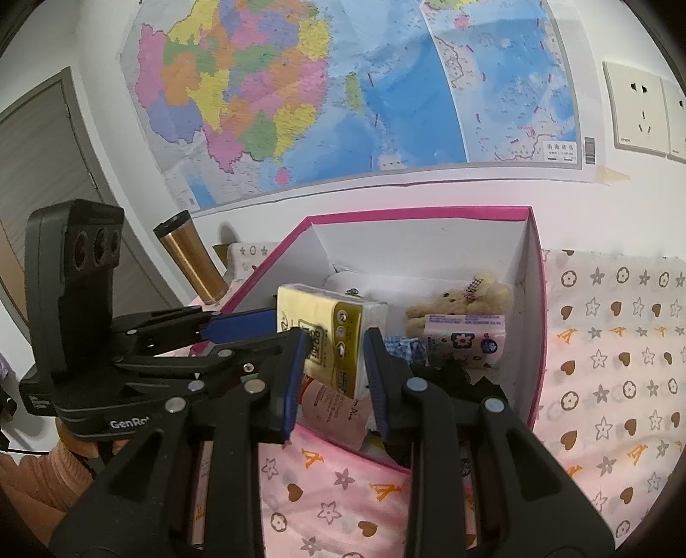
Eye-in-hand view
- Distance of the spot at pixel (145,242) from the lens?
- I'd say 47.2 inches.
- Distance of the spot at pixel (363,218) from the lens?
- I'd say 12.7 inches.
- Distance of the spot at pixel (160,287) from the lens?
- I'd say 51.6 inches.
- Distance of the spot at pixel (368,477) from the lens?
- I'd say 6.9 inches.
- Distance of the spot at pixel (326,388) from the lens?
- I'd say 8.9 inches.
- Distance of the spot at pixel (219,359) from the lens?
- I'd say 4.2 inches.
